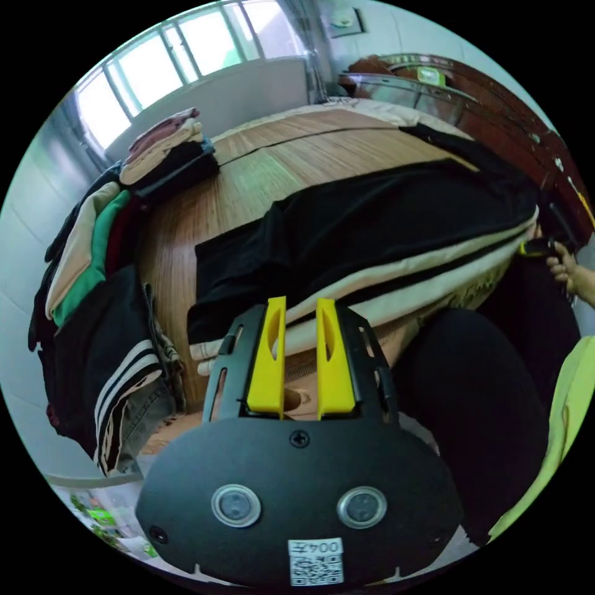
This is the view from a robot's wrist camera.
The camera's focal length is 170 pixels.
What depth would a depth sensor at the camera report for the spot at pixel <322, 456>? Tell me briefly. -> It's about 4.1 centimeters away.
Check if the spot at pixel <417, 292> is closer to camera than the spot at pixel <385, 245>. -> yes
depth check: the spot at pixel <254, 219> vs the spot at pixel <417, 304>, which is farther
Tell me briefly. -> Looks like the spot at pixel <254, 219>.
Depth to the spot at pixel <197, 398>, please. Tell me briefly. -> Close to 24.4 centimeters.
